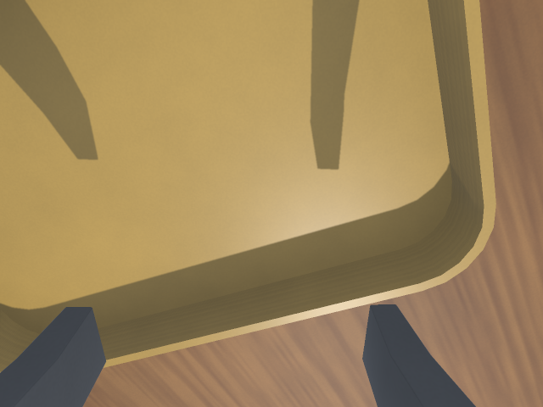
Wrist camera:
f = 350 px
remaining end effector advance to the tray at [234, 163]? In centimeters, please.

The forward offset of the tray from the gripper's fingertips along the gripper's pointing direction is 4.9 centimetres.

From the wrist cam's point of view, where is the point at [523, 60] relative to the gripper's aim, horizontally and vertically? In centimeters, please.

Centering the claw on the point at [523, 60] means moving it 9.4 centimetres right and 7.0 centimetres up.

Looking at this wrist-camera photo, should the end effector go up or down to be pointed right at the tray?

Aiming the end effector at the tray requires, in the camera image, a move up.

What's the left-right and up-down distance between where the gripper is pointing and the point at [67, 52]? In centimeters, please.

To center the point at [67, 52] on the tool axis, the gripper moves 5.6 centimetres left and 7.2 centimetres up.

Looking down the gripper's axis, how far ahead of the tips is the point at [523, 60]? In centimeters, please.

The forward offset of the point at [523, 60] from the gripper's fingertips along the gripper's pointing direction is 4.8 centimetres.

